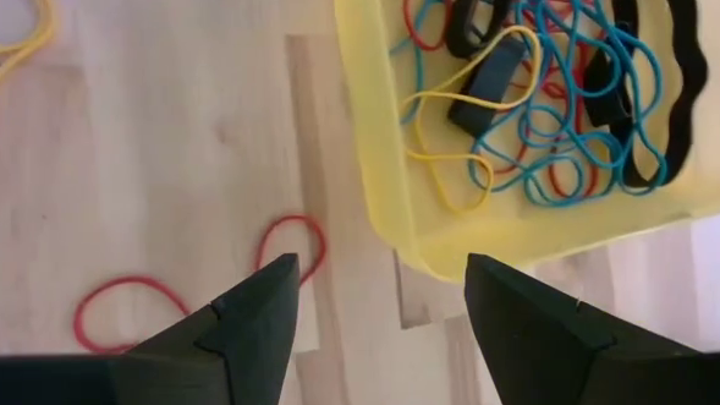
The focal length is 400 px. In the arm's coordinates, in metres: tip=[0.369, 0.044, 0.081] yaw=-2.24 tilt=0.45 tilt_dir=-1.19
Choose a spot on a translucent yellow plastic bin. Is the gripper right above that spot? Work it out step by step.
Translucent yellow plastic bin: at (523, 233)
Spot straight below the gripper: (330, 250)
Gap right in the image ≈ 0.113 m
Gap up in the image ≈ 0.007 m
Image right, in the arm's axes = (cos(yaw), sin(yaw)) = (cos(-2.24), sin(-2.24)) = (-0.620, -0.784)
Image up, in the arm's axes = (-sin(yaw), cos(yaw)) = (0.784, -0.620)
Move = gap right * image right + gap up * image up = 0.113 * (-0.620, -0.784) + 0.007 * (0.784, -0.620) = (-0.065, -0.093) m
New position = tip + move = (0.369, 0.044) + (-0.065, -0.093) = (0.304, -0.049) m
Distance to move = sqrt((-0.065)^2 + (-0.093)^2) = 0.113 m
Lined up (within 0.02 m)? 0.113 >= 0.02, so no
